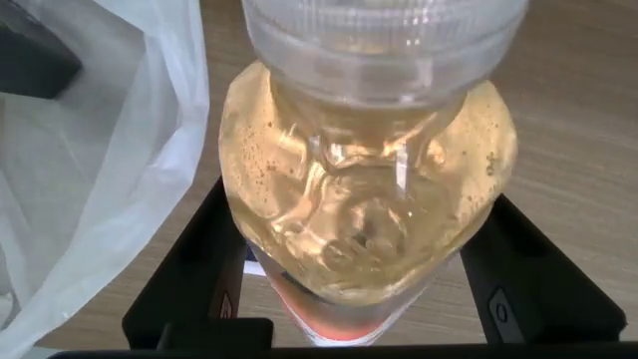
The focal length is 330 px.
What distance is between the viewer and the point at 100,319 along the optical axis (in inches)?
9.71

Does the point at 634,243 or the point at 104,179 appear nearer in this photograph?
the point at 104,179

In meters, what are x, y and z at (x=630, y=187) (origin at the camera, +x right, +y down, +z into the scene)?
(0.280, 0.009, 0.288)

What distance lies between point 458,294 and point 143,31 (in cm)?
31.8

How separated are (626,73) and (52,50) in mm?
426

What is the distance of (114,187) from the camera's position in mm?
235

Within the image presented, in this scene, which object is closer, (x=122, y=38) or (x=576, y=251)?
(x=122, y=38)

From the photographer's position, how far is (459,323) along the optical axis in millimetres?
282

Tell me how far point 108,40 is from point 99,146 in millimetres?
74

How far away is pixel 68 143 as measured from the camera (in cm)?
23.0

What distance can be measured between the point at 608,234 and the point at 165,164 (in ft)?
1.21

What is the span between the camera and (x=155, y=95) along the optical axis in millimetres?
231

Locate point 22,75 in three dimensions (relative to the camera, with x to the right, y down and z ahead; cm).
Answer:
(-15.5, -5.4, 17.1)

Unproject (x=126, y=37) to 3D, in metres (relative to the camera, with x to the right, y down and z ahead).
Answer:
(-0.132, -0.098, 0.224)

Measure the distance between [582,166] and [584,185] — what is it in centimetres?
1.8

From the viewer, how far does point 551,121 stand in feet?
0.90

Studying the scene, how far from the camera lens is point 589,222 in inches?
11.31

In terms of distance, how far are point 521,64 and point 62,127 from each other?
0.36 metres

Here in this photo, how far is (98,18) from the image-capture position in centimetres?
22.0

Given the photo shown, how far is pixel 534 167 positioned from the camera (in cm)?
27.6

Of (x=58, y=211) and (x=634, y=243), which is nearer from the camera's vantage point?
(x=58, y=211)
